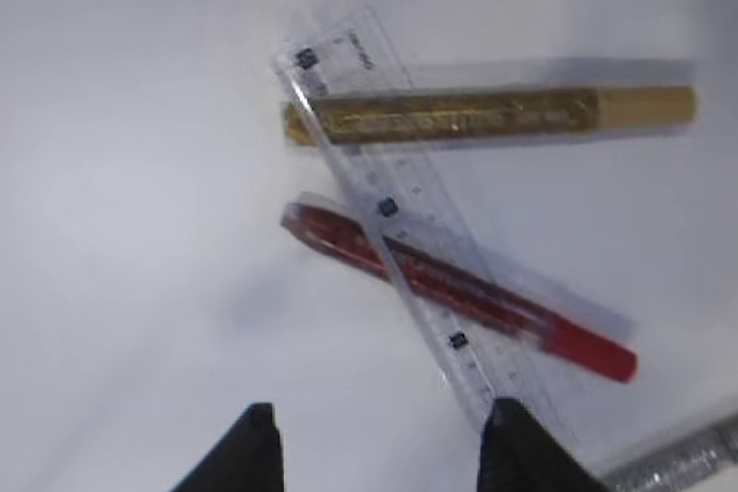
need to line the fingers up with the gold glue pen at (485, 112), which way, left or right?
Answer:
right
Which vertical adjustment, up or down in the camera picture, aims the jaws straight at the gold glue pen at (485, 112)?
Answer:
up
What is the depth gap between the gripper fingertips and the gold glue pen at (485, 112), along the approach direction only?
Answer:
13 centimetres
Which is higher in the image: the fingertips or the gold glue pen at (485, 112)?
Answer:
the gold glue pen at (485, 112)
